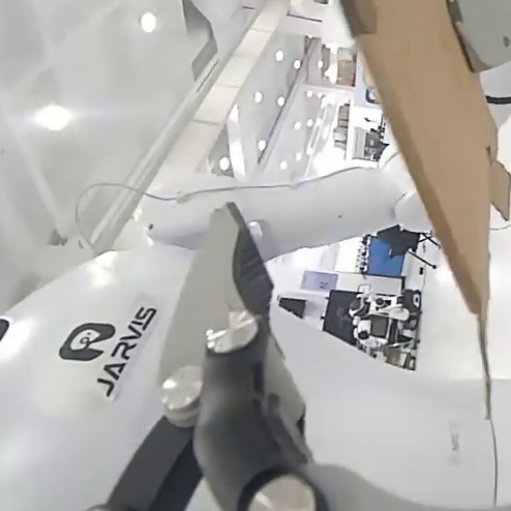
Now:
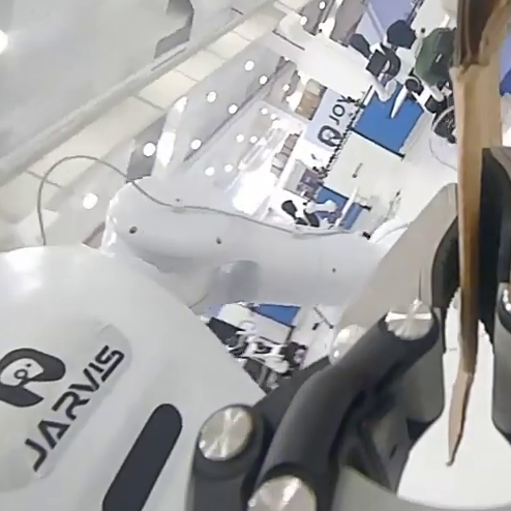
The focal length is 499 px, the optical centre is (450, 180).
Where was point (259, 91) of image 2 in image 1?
[297, 76]
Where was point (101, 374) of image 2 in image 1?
[142, 326]
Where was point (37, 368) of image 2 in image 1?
[95, 334]
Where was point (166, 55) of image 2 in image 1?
[203, 73]
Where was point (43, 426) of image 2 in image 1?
[108, 368]
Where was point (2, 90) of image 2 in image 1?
[79, 154]
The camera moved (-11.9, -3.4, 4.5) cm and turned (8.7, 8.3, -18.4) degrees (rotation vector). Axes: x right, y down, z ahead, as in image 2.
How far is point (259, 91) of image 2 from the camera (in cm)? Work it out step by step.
Match in image 1: (297, 76)
Lens distortion: small
Corrected for the turn = (297, 76) rotated by (-8.7, -8.3, 18.4) degrees = (251, 93)
Disparity in x = 251 - 259 = -8 px, too small to triangulate
Depth by eye ~ 606.5 cm
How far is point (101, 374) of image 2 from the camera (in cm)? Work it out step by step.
Match in image 1: (142, 326)
Lens distortion: too large to triangulate
Depth by eye ~ 26.0 cm
